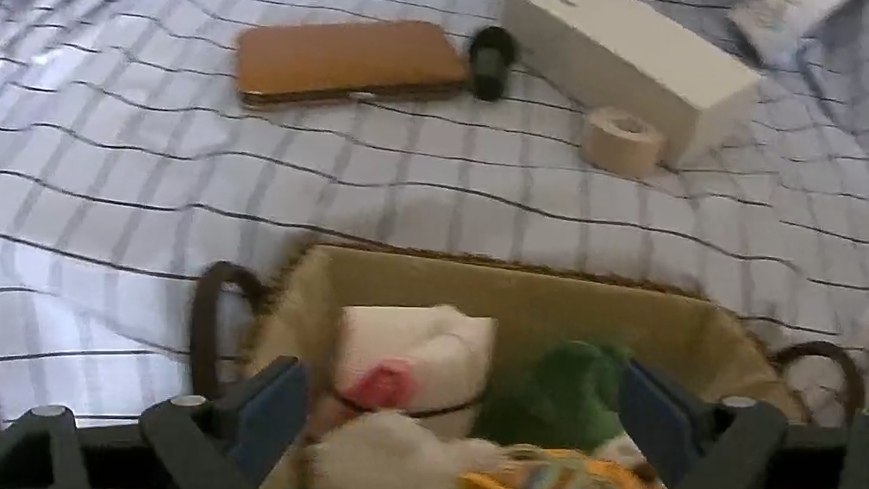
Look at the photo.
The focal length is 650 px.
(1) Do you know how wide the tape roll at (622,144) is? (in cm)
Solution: ~4.9 centimetres
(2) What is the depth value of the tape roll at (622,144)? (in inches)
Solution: ~14.6 inches
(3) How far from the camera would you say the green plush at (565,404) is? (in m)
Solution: ~0.281 metres
